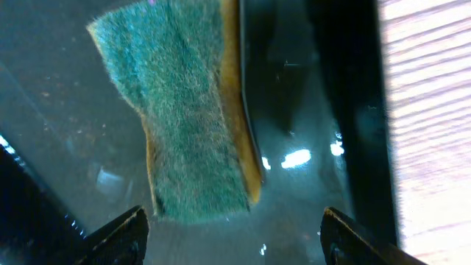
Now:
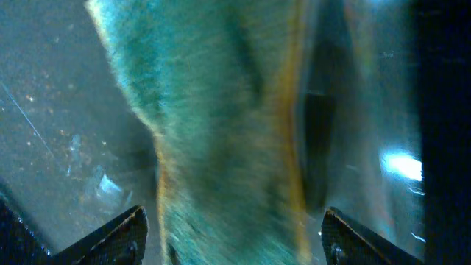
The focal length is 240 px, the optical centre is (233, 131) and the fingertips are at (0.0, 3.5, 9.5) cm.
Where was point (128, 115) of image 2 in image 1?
[119, 101]
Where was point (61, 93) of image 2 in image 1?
[69, 89]
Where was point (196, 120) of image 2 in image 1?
[165, 102]
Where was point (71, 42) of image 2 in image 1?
[75, 50]
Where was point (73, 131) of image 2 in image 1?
[79, 118]
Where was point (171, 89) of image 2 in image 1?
[147, 82]
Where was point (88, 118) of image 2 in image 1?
[90, 107]
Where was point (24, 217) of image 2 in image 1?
[48, 188]
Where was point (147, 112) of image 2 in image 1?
[132, 99]
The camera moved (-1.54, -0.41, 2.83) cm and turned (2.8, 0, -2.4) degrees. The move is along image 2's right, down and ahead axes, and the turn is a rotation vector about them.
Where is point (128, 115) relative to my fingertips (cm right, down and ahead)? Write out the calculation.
In image 1: (119, 101)
Lens distortion: small
With the camera's turn undone = (119, 101) rotated by (-2.8, 0, 2.4) degrees = (121, 108)
Parallax in x = 121 − 128 = -7 px, too small to triangulate
Depth ≈ 9.0 cm
Right of the camera = (x − centre x) × depth / focal length = (128 − 233) × 9.0 / 240 = -3.9 cm
Down from the camera = (y − centre y) × depth / focal length = (115 − 131) × 9.0 / 240 = -0.6 cm
Offset = (right, down, depth) − fingertips = (-3.9, -0.6, 9.0) − (0.0, 3.5, 9.5) = (-3.9, -4.1, -0.5) cm
Would closing now pinch that exact spot? no
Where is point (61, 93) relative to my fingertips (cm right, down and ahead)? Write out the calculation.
In image 1: (69, 89)
Lens distortion: small, but the point shifts too little to triangulate reliably
Depth ≈ 8.7 cm
Right of the camera = (x − centre x) × depth / focal length = (61 − 233) × 8.7 / 240 = -6.2 cm
Down from the camera = (y − centre y) × depth / focal length = (93 − 131) × 8.7 / 240 = -1.4 cm
Offset = (right, down, depth) − fingertips = (-6.2, -1.4, 8.7) − (0.0, 3.5, 9.5) = (-6.2, -4.9, -0.8) cm
Would closing now pinch that exact spot? no
